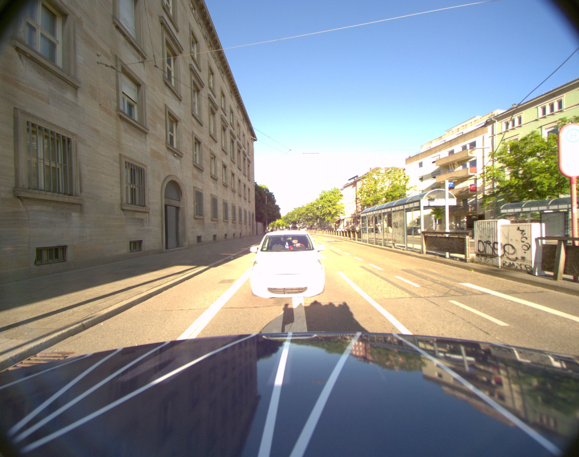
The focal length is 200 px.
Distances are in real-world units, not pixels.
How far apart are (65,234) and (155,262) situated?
10.8 ft

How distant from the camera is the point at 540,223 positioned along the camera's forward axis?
1440 centimetres

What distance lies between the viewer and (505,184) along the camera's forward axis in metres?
20.6

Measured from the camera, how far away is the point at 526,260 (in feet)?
17.6

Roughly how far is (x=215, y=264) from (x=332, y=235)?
77.0ft

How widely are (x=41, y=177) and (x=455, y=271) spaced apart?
13592mm

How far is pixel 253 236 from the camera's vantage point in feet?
114

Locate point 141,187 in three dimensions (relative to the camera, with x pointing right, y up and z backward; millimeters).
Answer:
(-7419, 2181, -10145)

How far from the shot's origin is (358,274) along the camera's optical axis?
273 inches

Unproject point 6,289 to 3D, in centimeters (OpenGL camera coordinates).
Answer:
(-737, -151, -528)

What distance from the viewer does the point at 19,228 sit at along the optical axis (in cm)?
559

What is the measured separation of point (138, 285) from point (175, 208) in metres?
8.95

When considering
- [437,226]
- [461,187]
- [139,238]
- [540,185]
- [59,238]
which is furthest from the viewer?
[437,226]

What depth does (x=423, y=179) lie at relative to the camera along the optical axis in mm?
39343

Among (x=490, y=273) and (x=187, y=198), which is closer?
(x=490, y=273)

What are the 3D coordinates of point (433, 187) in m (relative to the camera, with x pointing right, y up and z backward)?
(25.99, 7.94, -37.14)

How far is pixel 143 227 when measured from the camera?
10204 millimetres

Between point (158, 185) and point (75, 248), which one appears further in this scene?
point (158, 185)

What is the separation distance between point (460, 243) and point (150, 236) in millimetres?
13906

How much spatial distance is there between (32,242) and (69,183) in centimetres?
214

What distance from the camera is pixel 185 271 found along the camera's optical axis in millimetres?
7954

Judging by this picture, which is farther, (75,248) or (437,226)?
(437,226)

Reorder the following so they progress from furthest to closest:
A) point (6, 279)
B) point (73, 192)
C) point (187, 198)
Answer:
point (187, 198), point (73, 192), point (6, 279)
